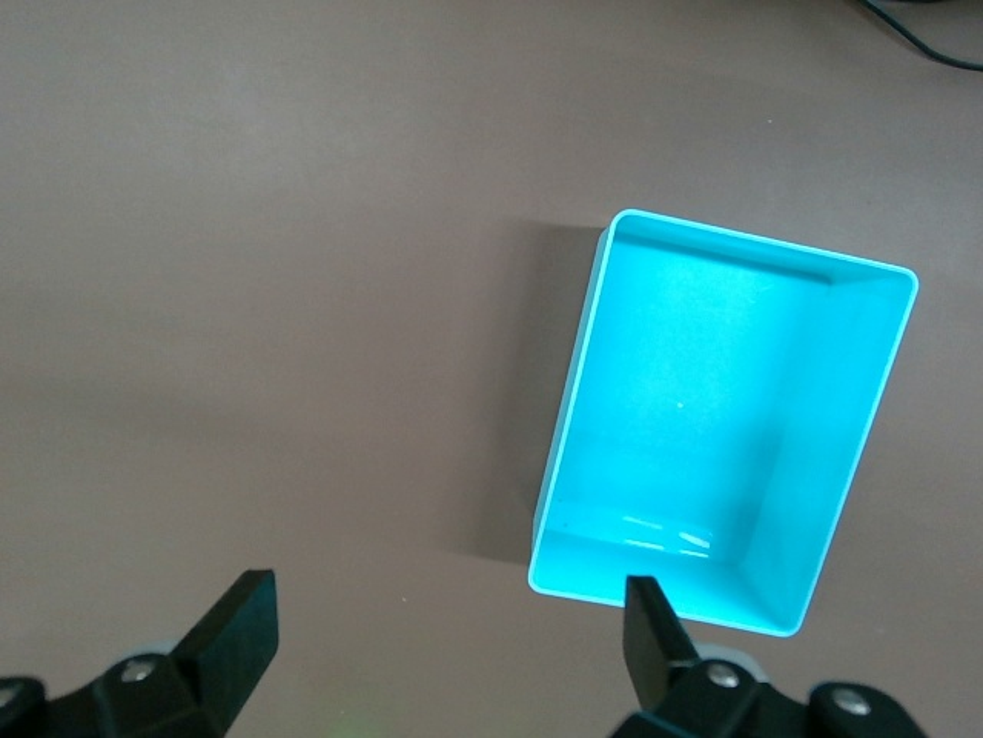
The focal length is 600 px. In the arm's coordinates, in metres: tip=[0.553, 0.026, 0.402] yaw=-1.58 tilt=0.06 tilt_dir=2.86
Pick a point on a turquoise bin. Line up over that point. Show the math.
Turquoise bin: at (576, 371)
Where the gripper would land: (486, 358)
Gap right in the image ≈ 0.073 m
Gap up in the image ≈ 0.004 m
Image right, in the arm's axes = (cos(yaw), sin(yaw)) = (cos(-1.58), sin(-1.58)) = (-0.009, -1.000)
Image up, in the arm's axes = (-sin(yaw), cos(yaw)) = (1.000, -0.009)
Move = gap right × image right + gap up × image up = 0.073 × (-0.009, -1.000) + 0.004 × (1.000, -0.009) = (0.003, -0.073) m
Target = tip + move = (0.553, 0.026) + (0.003, -0.073) = (0.556, -0.047) m
Distance to move = √(0.003² + (-0.073)²) = 0.073 m
Lined up before the move (within 0.02 m)? 0.073 ≥ 0.02, so no
